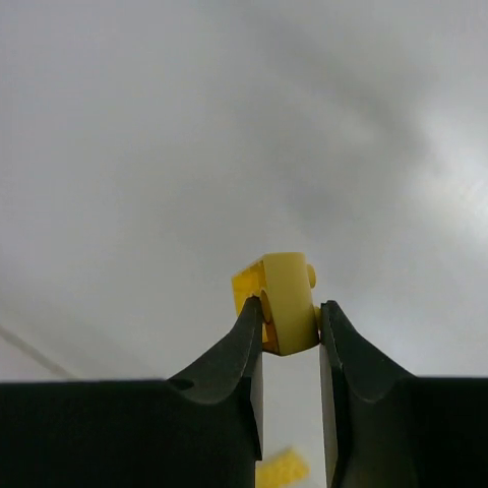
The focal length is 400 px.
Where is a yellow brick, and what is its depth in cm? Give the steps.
Location: (290, 303)
Endpoints: (271, 253), (280, 355)
Span in pixels = √((280 - 271)² + (355 - 253)²) = 102 px
Actual span ≈ 3.3 cm
Distance = focal length × actual span / span in pixels = 400 × 3.3 / 102 = 12.9 cm
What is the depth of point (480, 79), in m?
0.28
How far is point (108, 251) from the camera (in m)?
0.38
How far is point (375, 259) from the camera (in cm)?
33.2
